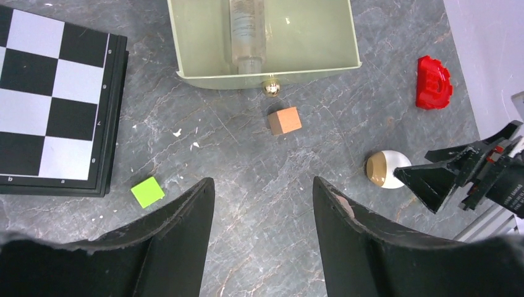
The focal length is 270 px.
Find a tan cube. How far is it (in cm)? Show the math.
Position in the image: (283, 120)
Endpoints: (270, 125), (298, 116)
Size in the image = √((298 - 270)² + (125 - 116)²) = 29 px
True size ≈ 3.9 cm
Distance = focal length · true size / size in the image = 270 · 3.9 / 29 = 36.3 cm
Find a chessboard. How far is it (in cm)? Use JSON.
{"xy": [52, 99], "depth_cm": 23.4}
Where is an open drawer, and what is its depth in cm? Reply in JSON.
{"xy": [204, 43], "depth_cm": 32.9}
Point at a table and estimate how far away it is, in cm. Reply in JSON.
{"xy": [247, 154], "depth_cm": 34.9}
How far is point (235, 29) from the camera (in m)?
0.303
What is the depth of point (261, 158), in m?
0.357
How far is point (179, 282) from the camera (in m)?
0.087
